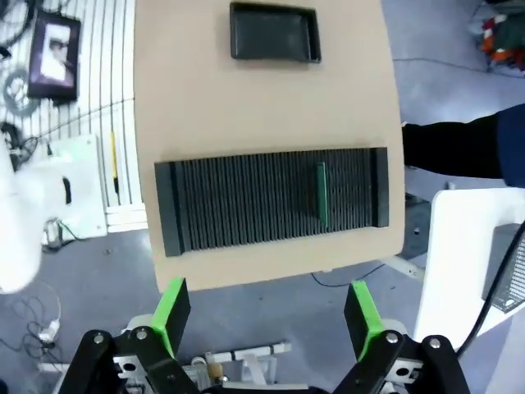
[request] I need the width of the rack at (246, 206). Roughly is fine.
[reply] 18 cm
